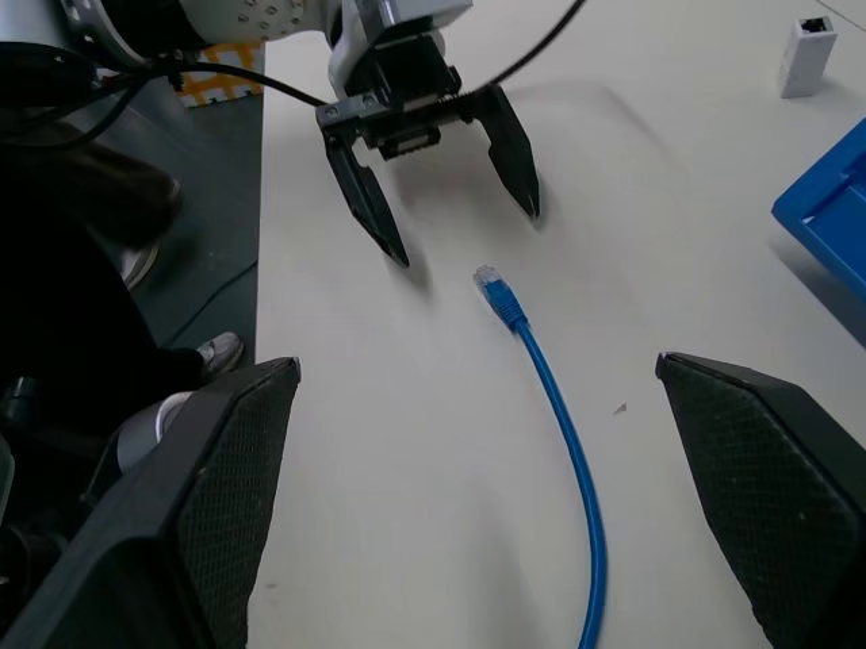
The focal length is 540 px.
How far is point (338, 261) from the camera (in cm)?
31.0
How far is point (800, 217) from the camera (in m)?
0.222
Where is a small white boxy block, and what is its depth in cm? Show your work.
Position in the image: (809, 41)
Edge pixels: (784, 50), (826, 64)
Apparent size = √((826 − 784)² + (64 − 50)²) = 44 px
Actual size ≈ 2.3 cm
Distance from the camera = focal length × actual size / apparent size = 540 × 2.3 / 44 = 28.2 cm
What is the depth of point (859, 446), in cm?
6.5
